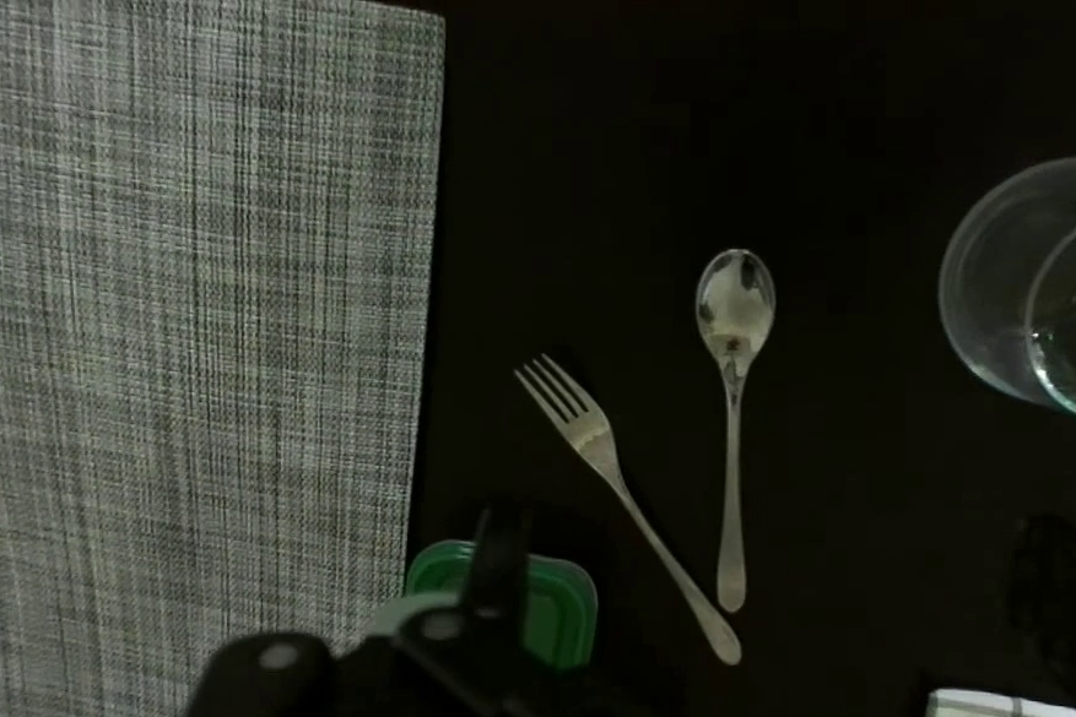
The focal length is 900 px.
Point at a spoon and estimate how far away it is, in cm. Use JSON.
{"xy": [735, 292], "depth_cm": 38.9}
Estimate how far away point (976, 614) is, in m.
0.423
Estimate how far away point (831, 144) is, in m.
0.367
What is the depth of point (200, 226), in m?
0.399
